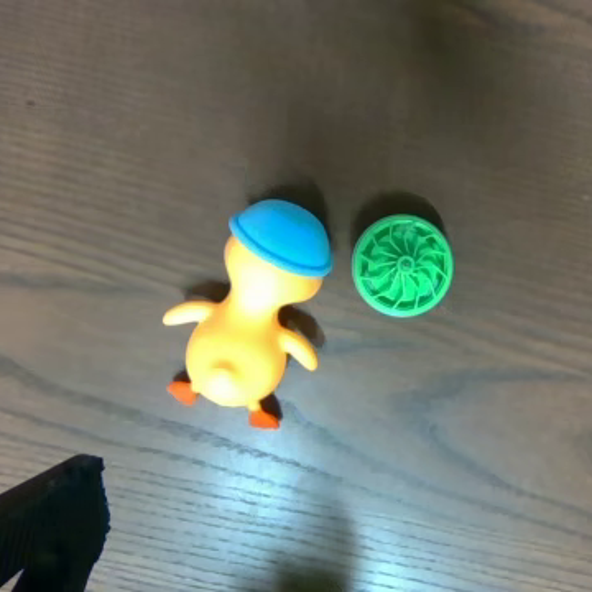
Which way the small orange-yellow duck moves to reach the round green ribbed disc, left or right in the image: right.
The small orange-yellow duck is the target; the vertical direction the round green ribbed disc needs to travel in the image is down.
